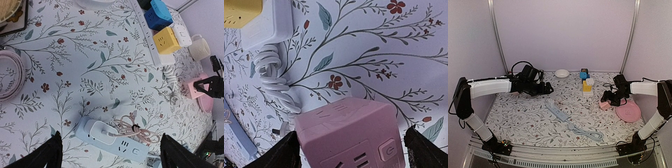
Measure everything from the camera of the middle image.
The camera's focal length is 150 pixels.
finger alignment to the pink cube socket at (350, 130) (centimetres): left: 0.2; up: 2.5
